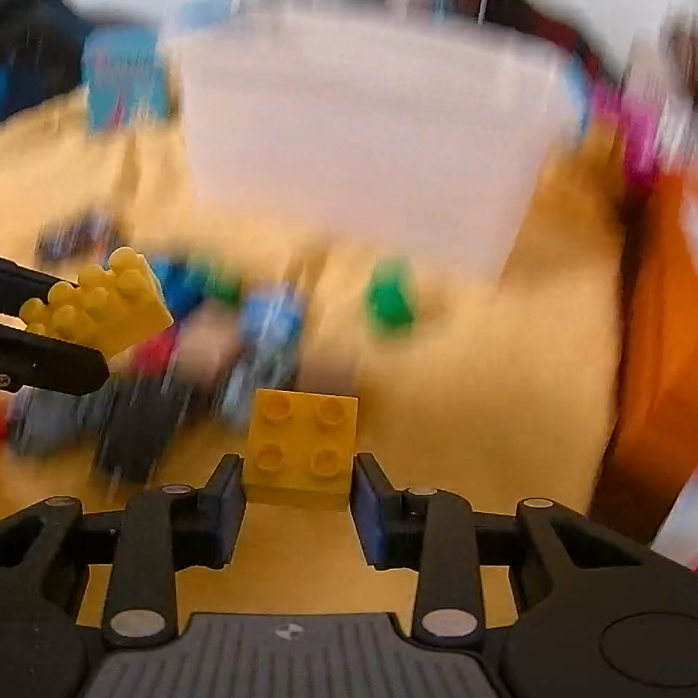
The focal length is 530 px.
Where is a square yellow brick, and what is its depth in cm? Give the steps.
Position in the image: (302, 446)
Edges: (294, 506), (306, 392)
Size in the image = sqrt((306 - 294)^2 + (506 - 392)^2) = 115 px
True size: about 2.8 cm
Distance = focal length * true size / size in the image = 530 * 2.8 / 115 = 12.9 cm
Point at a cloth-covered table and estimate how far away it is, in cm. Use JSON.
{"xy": [482, 379], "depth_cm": 27.3}
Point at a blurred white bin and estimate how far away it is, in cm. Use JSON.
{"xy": [375, 144], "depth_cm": 28.3}
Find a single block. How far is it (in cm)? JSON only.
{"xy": [391, 300], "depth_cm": 28.0}
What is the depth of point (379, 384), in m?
0.27
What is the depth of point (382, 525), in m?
0.09
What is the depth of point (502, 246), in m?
0.30
